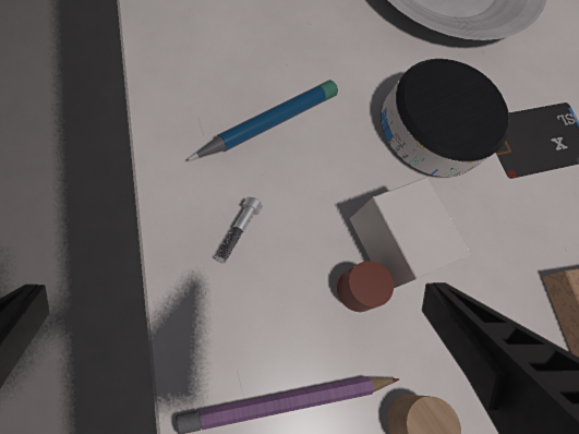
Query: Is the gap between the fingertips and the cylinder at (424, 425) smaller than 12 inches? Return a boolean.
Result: true
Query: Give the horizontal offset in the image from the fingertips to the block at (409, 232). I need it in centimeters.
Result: Best guess: 10.4 centimeters right.
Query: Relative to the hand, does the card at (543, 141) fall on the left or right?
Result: Right.
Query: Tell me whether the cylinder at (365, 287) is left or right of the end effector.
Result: Right!
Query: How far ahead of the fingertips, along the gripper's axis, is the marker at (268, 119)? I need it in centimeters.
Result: Estimated 22.4 centimeters.
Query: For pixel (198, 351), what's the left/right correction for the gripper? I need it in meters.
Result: Should be 0.022 meters left.
